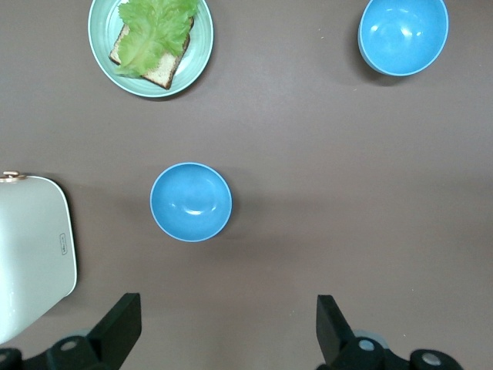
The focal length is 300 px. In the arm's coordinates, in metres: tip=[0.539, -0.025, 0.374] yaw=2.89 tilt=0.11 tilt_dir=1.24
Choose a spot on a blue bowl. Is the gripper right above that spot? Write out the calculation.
Blue bowl: at (190, 196)
Spot straight below the gripper: (244, 181)
Offset right in the image ≈ -0.097 m
Offset up in the image ≈ -0.024 m
Image right, in the arm's axes = (cos(yaw), sin(yaw)) = (cos(2.89), sin(2.89)) = (-0.969, 0.249)
Image up, in the arm's axes = (-sin(yaw), cos(yaw)) = (-0.249, -0.969)
Move = offset right × image right + offset up × image up = -0.097 × (-0.969, 0.249) + (-0.024) × (-0.249, -0.969) = (0.100, -0.001) m
New position = tip + move = (0.539, -0.025) + (0.100, -0.001) = (0.639, -0.026) m
Length of the move = √(0.100² + (-0.001)²) = 0.100 m
Lined up (within 0.02 m)? 0.100 ≥ 0.02, so no
